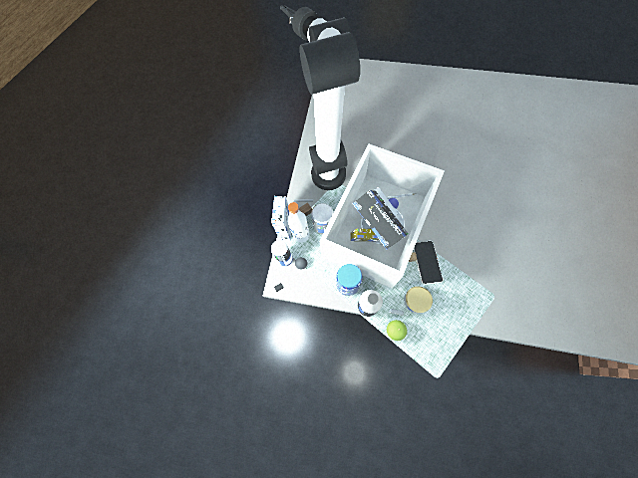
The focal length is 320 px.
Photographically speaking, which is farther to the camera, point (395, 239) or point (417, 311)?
point (417, 311)

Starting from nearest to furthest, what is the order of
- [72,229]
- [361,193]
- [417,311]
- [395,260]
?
[417,311] → [395,260] → [361,193] → [72,229]

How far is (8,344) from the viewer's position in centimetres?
174.6

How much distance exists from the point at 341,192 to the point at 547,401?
1438 mm

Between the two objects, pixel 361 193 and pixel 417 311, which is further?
pixel 361 193

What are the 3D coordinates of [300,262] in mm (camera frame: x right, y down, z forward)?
(-62, 79, 1062)

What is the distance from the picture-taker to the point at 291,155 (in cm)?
207.0

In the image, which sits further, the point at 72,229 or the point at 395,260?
the point at 72,229

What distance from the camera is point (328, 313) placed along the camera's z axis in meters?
1.718

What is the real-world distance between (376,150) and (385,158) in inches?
1.71

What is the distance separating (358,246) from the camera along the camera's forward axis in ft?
3.650

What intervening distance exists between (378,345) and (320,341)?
11.90 inches

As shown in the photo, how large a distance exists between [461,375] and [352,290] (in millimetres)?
1017

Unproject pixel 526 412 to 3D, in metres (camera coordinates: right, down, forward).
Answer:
(0.994, 0.832, 1.514)

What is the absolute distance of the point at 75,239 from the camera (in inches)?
76.47

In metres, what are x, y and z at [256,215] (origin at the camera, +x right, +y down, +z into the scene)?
(-0.381, -0.143, 1.937)

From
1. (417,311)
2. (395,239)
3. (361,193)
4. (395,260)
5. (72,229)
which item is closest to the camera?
(395,239)

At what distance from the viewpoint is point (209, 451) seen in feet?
5.001

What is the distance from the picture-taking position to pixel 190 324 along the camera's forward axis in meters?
1.734

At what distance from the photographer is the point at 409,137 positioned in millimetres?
1258

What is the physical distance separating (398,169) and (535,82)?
79.2 cm

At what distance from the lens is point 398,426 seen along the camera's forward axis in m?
1.521

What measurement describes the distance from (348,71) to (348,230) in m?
0.567
